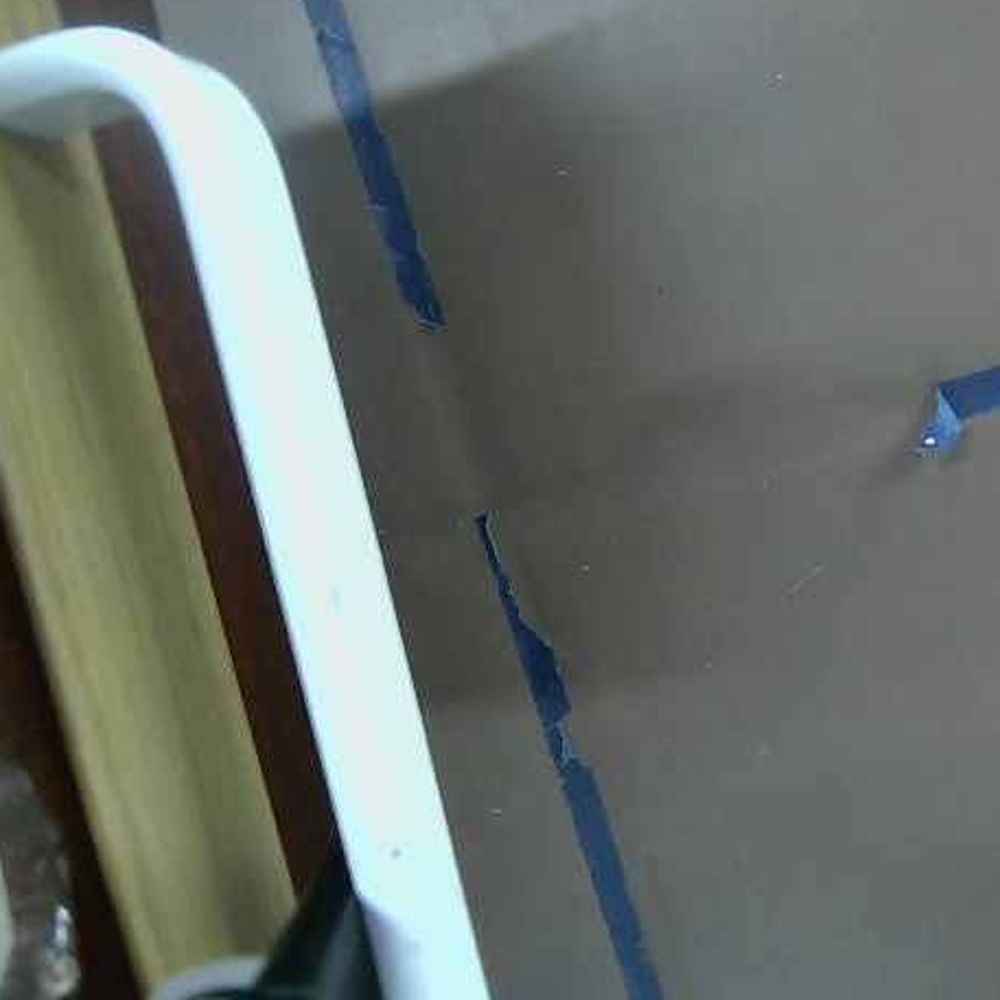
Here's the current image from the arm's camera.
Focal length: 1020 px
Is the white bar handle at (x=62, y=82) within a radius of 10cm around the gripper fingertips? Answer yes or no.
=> No.
